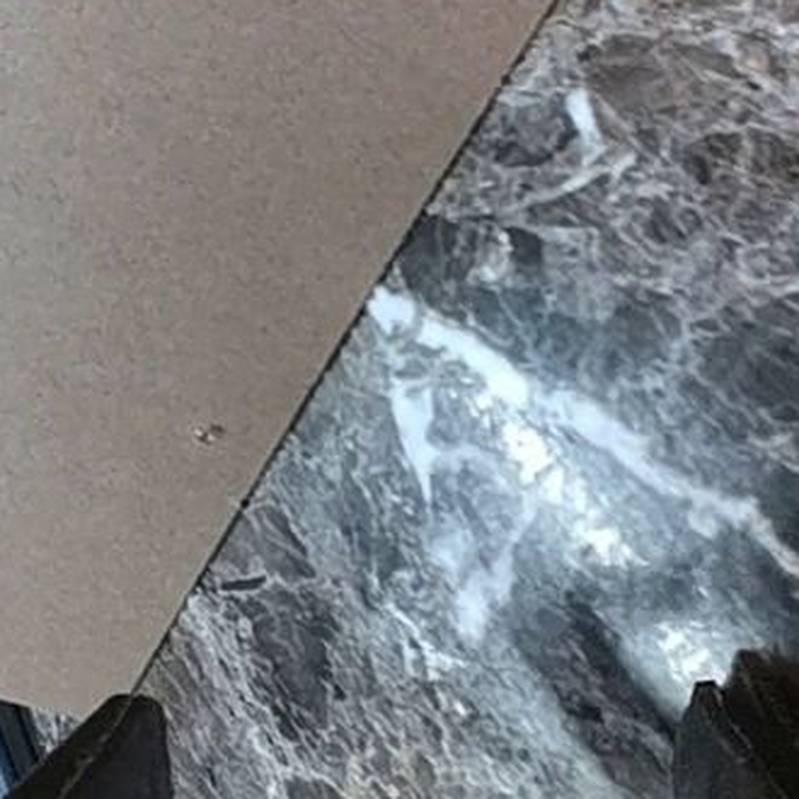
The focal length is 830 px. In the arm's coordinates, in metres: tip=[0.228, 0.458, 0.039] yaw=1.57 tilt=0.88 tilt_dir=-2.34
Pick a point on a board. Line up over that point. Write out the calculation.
Board: at (32, 151)
Going straight down, the gripper lands at: (540, 690)
Offset right in the image ≈ -0.055 m
Offset up in the image ≈ 0.081 m
Image right, in the arm's axes = (cos(yaw), sin(yaw)) = (cos(1.57), sin(1.57)) = (0.001, 1.000)
Image up, in the arm's axes = (-sin(yaw), cos(yaw)) = (-1.000, 0.001)
Move = offset right × image right + offset up × image up = -0.055 × (0.001, 1.000) + 0.081 × (-1.000, 0.001) = (-0.081, -0.055) m
Goal = tip + move = (0.228, 0.458) + (-0.081, -0.055) = (0.147, 0.403) m
Distance to move = √((-0.081)² + (-0.055)²) = 0.098 m
Already lined up (within 0.02 m)? 0.098 ≥ 0.02, so no
